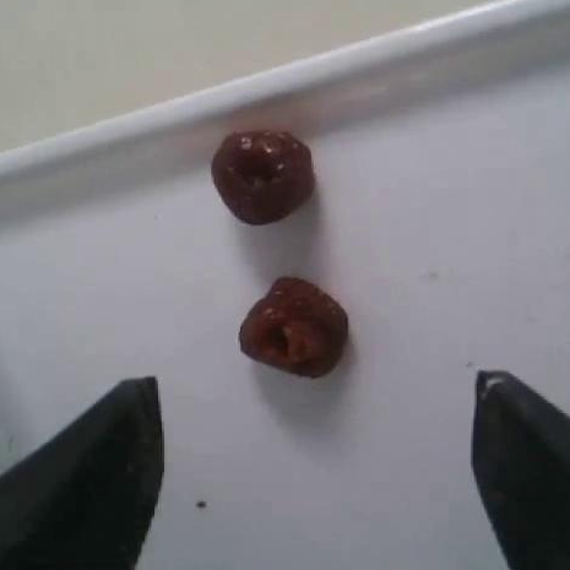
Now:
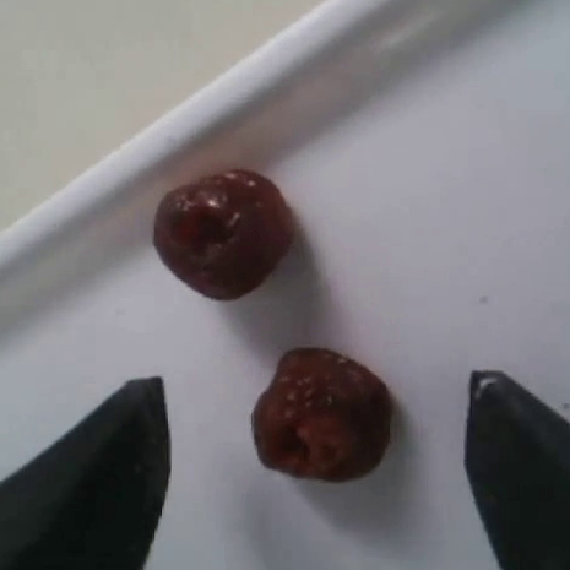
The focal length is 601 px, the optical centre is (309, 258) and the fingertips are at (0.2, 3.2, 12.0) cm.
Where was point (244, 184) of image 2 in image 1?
[290, 144]
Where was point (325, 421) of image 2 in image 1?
[305, 326]
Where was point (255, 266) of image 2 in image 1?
[284, 204]
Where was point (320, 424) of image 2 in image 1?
[301, 327]
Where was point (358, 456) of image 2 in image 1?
[321, 358]
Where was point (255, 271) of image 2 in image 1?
[283, 208]
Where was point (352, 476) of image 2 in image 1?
[310, 374]
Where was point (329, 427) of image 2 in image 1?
[307, 331]
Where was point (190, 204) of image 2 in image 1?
[252, 145]
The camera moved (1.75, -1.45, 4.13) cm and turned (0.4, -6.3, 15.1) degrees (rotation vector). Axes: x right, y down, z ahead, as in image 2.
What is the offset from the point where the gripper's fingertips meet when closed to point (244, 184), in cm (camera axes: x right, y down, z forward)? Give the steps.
Match in image 1: (290, 144)
Lens distortion: small
With the camera's turn undone = (290, 144) rotated by (-0.4, 6.3, -15.1) degrees = (327, 149)
Shift in x = 327 - 244 = 83 px
Pixels from centre = 327 - 309 = 18 px
Depth = (focal length · move right - pixels from centre · move ahead) / shift = (601 · 1.75 - 18 · 4.13) / 83 = (1051.75 - 74.34) / 83 = 977.41 / 83 = 11.8 cm
Right of the camera = (x - centre x) · depth / focal length = (244 - 309) · 11.8 / 601 = -1.3 cm
Down from the camera = (y - centre y) · depth / focal length = (184 - 258) · 11.8 / 601 = -1.5 cm
Offset = (right, down, depth) - fingertips = (-1.3, -1.5, 11.8) - (0.2, 3.2, 12.0) = (-1.5, -4.7, -0.2) cm
Between the fingers? no
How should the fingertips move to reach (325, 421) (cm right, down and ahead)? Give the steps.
Match in image 1: (305, 326)
Lens distortion: small
With the camera's turn undone = (305, 326) rotated by (-0.4, 6.3, -15.1) degrees = (389, 321)
Shift in y = 321 - 421 = -100 px
Pixels from centre = 321 - 258 = 63 px
Depth = (focal length · move down - pixels from centre · move ahead) / shift = (601 · (-1.45) - 63 · 4.13) / (-100) = (-871.45 - 260.19) / (-100) = -1131.64 / (-100) = 11.3 cm
Right of the camera = (x - centre x) · depth / focal length = (325 - 309) · 11.3 / 601 = 0.3 cm
Down from the camera = (y - centre y) · depth / focal length = (421 - 258) · 11.3 / 601 = 3.1 cm
Offset = (right, down, depth) - fingertips = (0.3, 3.1, 11.3) - (0.2, 3.2, 12.0) = (0.1, -0.1, -0.7) cm
Between the fingers? yes
